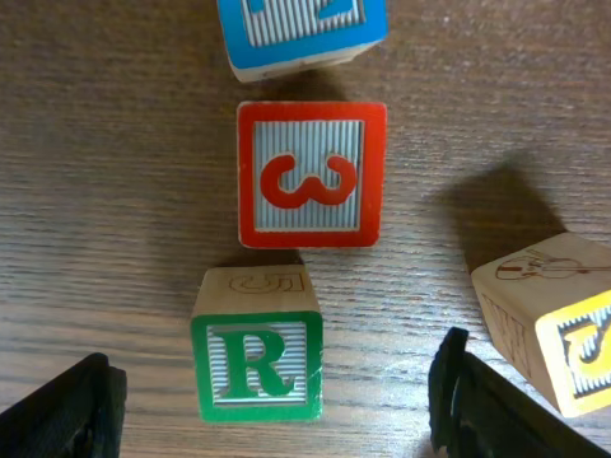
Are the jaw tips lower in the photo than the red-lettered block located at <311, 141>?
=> Yes.
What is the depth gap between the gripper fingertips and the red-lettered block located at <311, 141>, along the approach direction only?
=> 1.1 centimeters.
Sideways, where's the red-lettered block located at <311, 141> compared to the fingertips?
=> 1.1 centimeters right.
